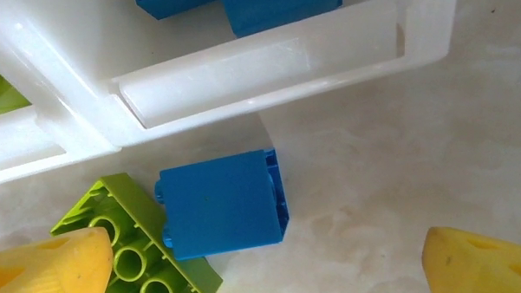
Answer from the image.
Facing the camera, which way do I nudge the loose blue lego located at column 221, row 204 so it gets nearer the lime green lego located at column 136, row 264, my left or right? right
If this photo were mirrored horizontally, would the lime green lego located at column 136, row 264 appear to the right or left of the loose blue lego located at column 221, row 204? right
